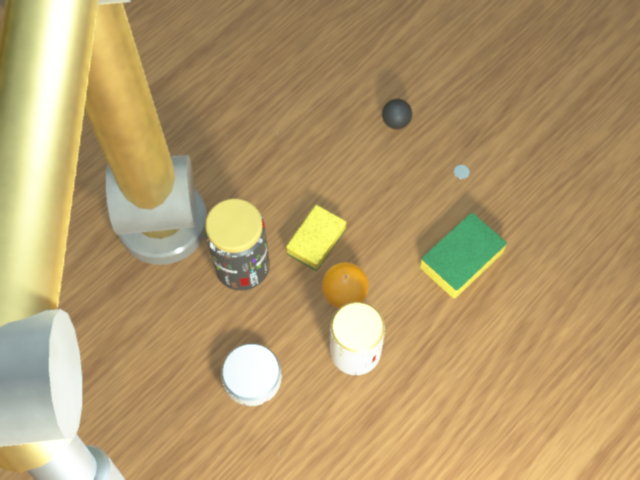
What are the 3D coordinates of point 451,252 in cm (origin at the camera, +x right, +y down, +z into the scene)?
(19.7, 1.9, 137.0)

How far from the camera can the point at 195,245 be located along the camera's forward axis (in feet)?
4.59

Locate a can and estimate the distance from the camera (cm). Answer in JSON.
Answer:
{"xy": [251, 374], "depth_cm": 129.2}

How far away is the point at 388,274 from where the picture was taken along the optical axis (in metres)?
1.39

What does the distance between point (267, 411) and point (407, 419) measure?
200 mm

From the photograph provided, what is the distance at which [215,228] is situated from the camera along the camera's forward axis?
126.1 centimetres

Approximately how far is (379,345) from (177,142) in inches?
19.76

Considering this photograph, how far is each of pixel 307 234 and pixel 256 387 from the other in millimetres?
251

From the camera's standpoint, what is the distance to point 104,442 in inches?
50.68

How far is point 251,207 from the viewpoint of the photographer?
4.180 ft

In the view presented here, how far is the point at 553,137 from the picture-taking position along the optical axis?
1.50 metres

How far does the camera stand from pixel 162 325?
4.465 feet

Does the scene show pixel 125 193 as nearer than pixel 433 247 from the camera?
Yes

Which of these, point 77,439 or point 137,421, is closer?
point 77,439

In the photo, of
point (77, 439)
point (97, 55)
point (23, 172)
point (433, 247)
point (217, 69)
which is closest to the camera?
point (23, 172)

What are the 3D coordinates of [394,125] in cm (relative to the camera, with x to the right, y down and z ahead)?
(12.0, -18.5, 147.3)

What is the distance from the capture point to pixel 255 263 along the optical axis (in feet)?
4.29

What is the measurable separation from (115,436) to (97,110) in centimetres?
48.8
